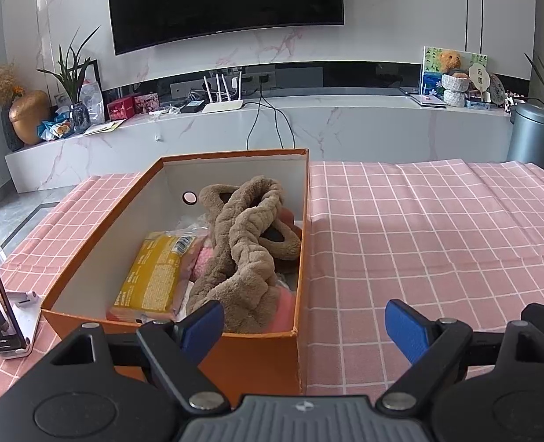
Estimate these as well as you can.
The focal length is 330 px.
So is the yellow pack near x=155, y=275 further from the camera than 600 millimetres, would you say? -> No
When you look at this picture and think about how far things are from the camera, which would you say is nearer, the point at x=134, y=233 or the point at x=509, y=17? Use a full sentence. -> Of the point at x=134, y=233 and the point at x=509, y=17, the camera is closer to the point at x=134, y=233.
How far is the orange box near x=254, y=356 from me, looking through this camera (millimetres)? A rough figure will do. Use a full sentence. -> Measured from the camera, the orange box near x=254, y=356 is 199 millimetres away.
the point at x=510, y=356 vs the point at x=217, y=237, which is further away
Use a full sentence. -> Of the pair the point at x=510, y=356 and the point at x=217, y=237, the one farther out is the point at x=217, y=237.
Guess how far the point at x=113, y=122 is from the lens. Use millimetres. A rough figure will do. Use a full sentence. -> The point at x=113, y=122 sits 1722 millimetres from the camera.
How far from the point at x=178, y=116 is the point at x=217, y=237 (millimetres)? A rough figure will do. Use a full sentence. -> The actual distance between the point at x=217, y=237 and the point at x=178, y=116 is close to 1425 millimetres.
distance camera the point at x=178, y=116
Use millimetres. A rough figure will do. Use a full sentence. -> From where the picture was taken, the point at x=178, y=116 is about 1570 millimetres away.
